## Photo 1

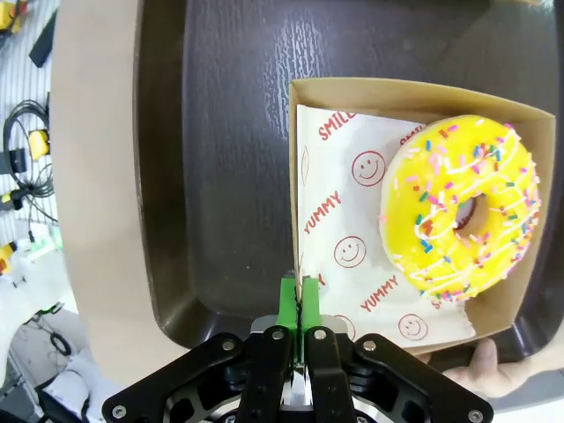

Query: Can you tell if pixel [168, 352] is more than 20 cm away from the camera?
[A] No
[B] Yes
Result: B
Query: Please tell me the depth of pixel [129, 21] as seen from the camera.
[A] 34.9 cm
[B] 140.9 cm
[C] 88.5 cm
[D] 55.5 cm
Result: A
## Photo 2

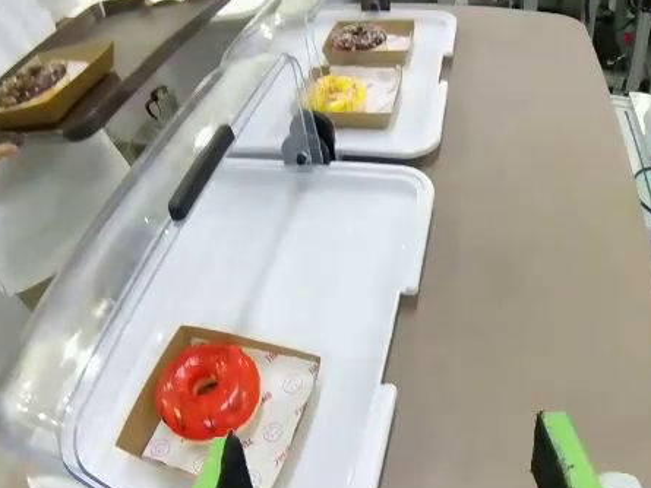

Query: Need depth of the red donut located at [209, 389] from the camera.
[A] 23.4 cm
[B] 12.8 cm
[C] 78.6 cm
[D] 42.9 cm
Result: D
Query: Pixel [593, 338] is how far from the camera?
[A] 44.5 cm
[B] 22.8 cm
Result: A
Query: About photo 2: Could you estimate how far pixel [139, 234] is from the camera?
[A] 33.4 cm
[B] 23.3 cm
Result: A
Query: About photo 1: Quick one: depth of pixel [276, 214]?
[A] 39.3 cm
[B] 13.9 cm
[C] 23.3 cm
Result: A
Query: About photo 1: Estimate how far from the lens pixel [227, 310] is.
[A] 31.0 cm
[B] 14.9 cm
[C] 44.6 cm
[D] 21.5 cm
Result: C
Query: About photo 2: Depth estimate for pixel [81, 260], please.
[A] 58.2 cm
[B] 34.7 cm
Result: B
